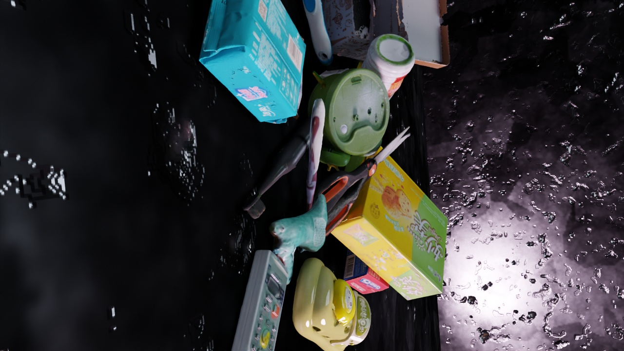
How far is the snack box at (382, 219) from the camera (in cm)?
72.1
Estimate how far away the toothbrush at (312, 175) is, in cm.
52.8
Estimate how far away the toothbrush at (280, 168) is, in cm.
49.4
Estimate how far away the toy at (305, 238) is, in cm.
49.9
